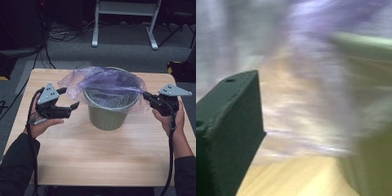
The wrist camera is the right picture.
Q1. How far is the surface at <199, 148> away from the surface at <262, 174>? Reply in plain English.
A1. Straight line: 28.0 cm.

Q2. dist the surface at <391, 133> to the surface at <251, 177>? Reply in plain English.
A2. Straight line: 19.5 cm.

Q3. Tell me the distance from the camera to the surface at <310, 160>. Reply in plain English.
A3. 33.9 cm.

Q4. Give the depth of the surface at <391, 133> relative to the camera. Reply in plain English.
A4. Roughly 19.3 cm from the viewpoint.

Q5. I'm checking: the surface at <223, 189> further than 10 cm from the camera?
A5. No.

Q6. What depth would a depth sensor at the camera report for the surface at <251, 177>? Reply in plain English.
A6. Roughly 34.1 cm from the viewpoint.

Q7. depth of the surface at <262, 174> relative to the surface at <380, 152>, how much more
Reply in plain English.
A7. Something like 12.3 cm.

